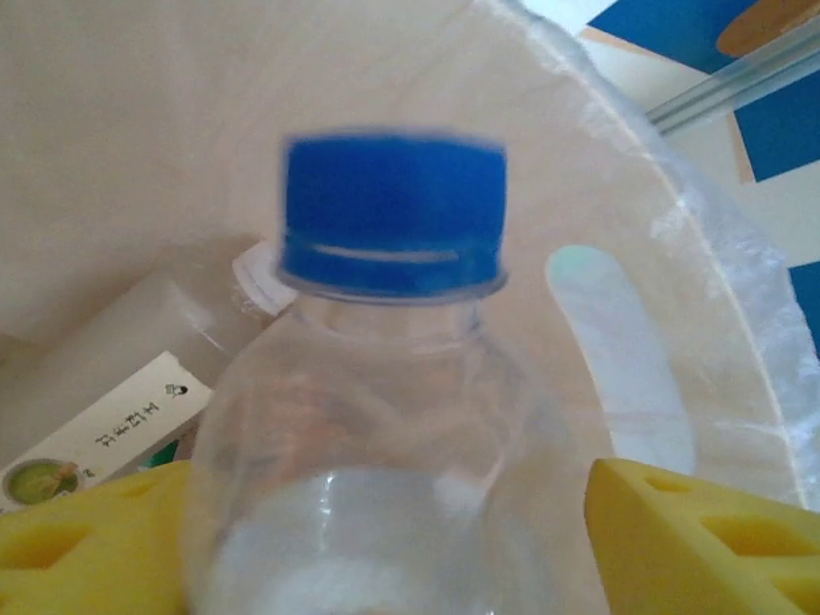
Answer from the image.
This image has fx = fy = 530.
<question>To move the bin at 161,89 toward the middle of the image, do I slide it left or right?</question>
<answer>Right.</answer>
<question>Going to the labelled bottle at 107,399 and then back again, does the gripper move leftward first, in the camera's view?</question>
<answer>Yes.</answer>
